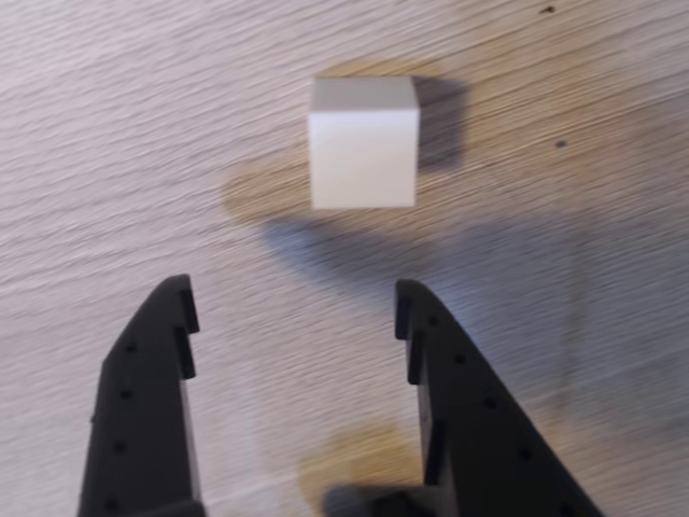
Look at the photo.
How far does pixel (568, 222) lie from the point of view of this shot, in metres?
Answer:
0.155m, roughly.
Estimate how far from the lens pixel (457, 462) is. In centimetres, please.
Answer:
Depth: 7.0cm.
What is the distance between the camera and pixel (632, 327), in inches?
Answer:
It's about 6.8in away.
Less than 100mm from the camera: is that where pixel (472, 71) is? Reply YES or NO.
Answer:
NO.
